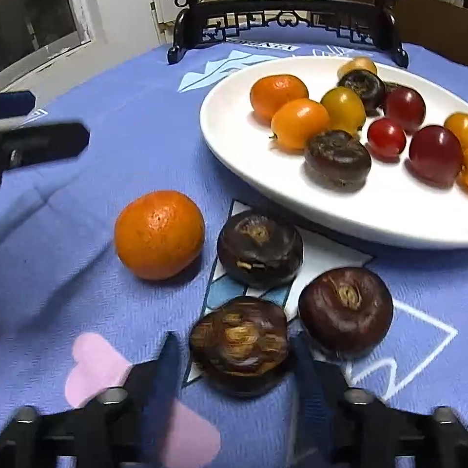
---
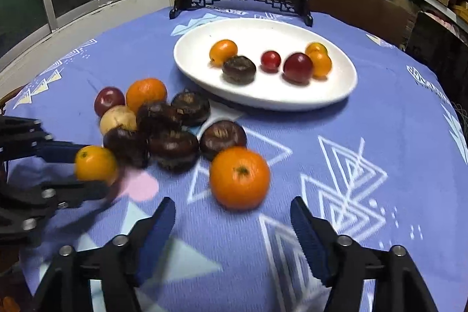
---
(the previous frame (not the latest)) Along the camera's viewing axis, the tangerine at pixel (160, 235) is 12.7 centimetres out.
